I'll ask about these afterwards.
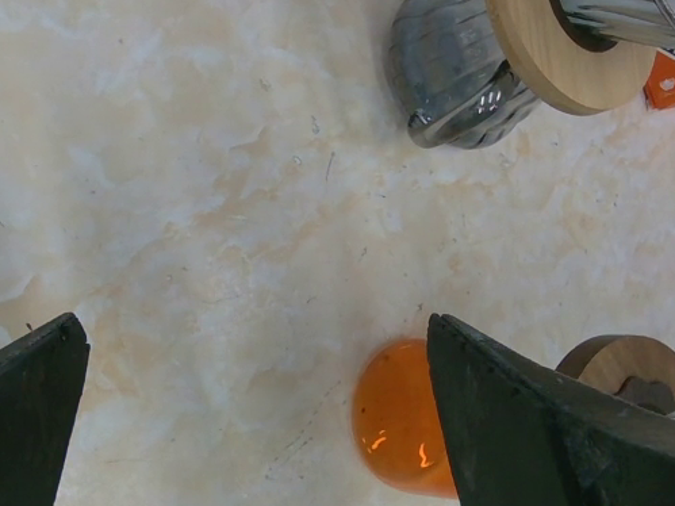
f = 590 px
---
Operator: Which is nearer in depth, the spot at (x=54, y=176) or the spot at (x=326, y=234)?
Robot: The spot at (x=54, y=176).
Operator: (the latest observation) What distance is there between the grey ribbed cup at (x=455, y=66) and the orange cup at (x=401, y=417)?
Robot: About 8 in.
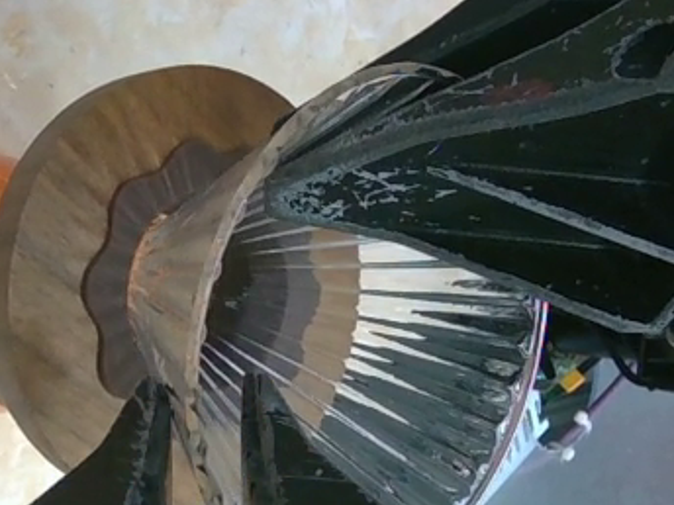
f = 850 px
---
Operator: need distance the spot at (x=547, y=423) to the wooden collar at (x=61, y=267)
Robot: About 19 in.
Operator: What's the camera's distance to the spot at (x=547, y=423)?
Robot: About 23 in.
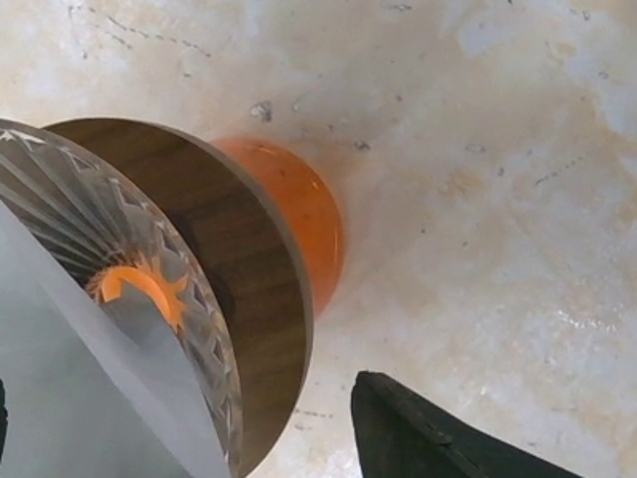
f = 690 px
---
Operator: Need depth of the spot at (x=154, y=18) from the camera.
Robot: About 12 in.
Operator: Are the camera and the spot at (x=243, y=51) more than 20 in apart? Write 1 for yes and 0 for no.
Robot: 0
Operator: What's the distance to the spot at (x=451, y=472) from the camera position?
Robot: About 4 in.
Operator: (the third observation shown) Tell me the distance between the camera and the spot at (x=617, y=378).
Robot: About 11 in.
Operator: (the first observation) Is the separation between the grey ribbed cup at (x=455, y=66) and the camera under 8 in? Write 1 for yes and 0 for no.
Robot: 0
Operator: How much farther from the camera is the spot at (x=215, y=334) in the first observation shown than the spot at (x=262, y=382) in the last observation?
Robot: 6 in.
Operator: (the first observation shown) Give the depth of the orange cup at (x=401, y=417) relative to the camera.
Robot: About 13 in.
